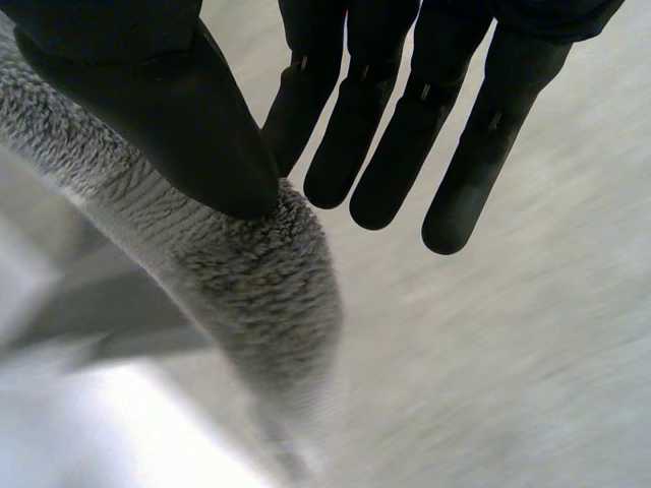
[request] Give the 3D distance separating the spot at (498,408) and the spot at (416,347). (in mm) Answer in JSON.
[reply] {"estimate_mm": 143}
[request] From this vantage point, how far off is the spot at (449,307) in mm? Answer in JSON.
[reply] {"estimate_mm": 539}
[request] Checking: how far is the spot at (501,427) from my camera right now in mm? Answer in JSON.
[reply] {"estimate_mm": 549}
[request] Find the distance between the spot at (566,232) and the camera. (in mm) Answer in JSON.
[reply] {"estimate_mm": 525}
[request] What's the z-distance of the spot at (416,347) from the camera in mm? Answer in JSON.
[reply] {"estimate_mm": 545}
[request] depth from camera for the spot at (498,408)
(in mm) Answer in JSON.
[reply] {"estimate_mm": 547}
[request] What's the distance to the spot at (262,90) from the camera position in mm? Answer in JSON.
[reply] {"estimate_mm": 559}
